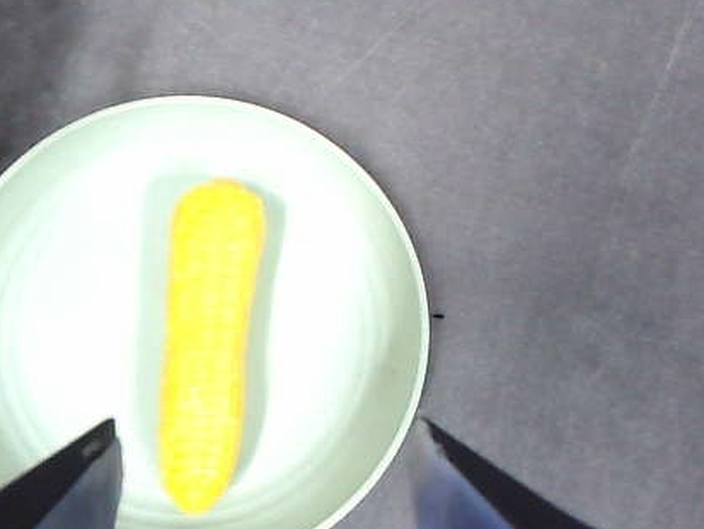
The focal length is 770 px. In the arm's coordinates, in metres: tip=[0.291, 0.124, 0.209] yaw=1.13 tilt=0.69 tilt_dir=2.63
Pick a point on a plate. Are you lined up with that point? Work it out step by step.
Plate: at (36, 311)
Spot straight below the gripper: (235, 500)
Error right in the picture ≈ -0.089 m
Error up in the picture ≈ 0.078 m
Picture right, in the arm's axes = (cos(yaw), sin(yaw)) = (cos(1.13), sin(1.13)) = (0.427, 0.904)
Picture up, in the arm's axes = (-sin(yaw), cos(yaw)) = (-0.904, 0.427)
Move = error right × picture right + error up × picture up = -0.089 × (0.427, 0.904) + 0.078 × (-0.904, 0.427) = (-0.109, -0.047) m
Target = tip + move = (0.291, 0.124) + (-0.109, -0.047) = (0.182, 0.077) m
Distance to move = √((-0.109)² + (-0.047)²) = 0.119 m
Lined up (within 0.02 m)? 0.119 ≥ 0.02, so no
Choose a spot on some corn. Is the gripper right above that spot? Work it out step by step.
Corn: at (208, 362)
Spot straight below the gripper: (235, 500)
Error right in the picture ≈ -0.012 m
Error up in the picture ≈ 0.049 m
Picture right, in the arm's axes = (cos(yaw), sin(yaw)) = (cos(1.13), sin(1.13)) = (0.427, 0.904)
Picture up, in the arm's axes = (-sin(yaw), cos(yaw)) = (-0.904, 0.427)
Move = error right × picture right + error up × picture up = -0.012 × (0.427, 0.904) + 0.049 × (-0.904, 0.427) = (-0.049, 0.010) m
Target = tip + move = (0.291, 0.124) + (-0.049, 0.010) = (0.242, 0.134) m
Distance to move = √((-0.049)² + 0.010²) = 0.050 m
Lined up (within 0.02 m)? 0.050 ≥ 0.02, so no
